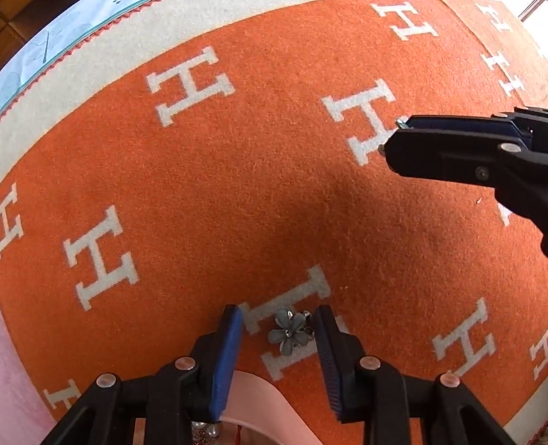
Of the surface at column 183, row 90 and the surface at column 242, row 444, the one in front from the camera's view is the surface at column 242, row 444.
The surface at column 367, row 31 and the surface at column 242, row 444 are 275 mm apart.
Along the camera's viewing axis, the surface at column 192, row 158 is 135 mm out.
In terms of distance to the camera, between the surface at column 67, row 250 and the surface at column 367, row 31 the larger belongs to the surface at column 367, row 31.
